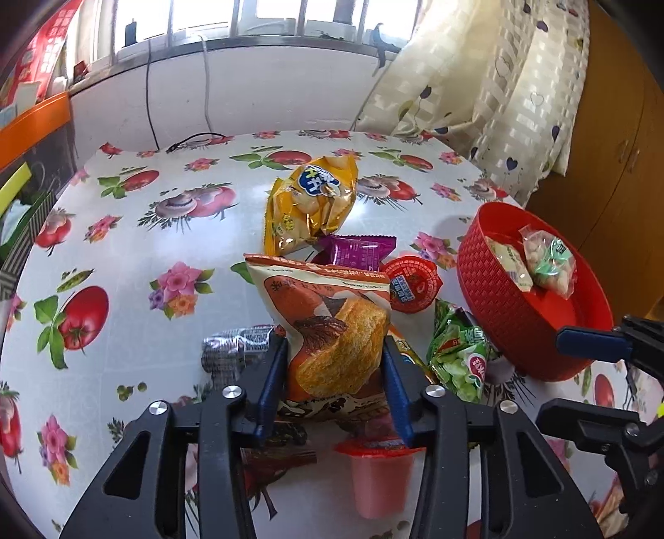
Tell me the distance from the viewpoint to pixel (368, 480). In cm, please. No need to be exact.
9

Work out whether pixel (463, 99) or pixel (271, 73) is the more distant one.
pixel (463, 99)

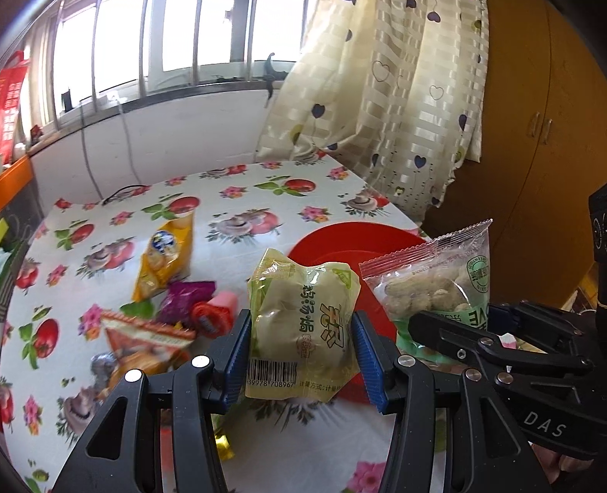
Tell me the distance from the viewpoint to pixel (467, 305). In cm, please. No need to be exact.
10

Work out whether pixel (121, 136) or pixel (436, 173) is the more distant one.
pixel (436, 173)

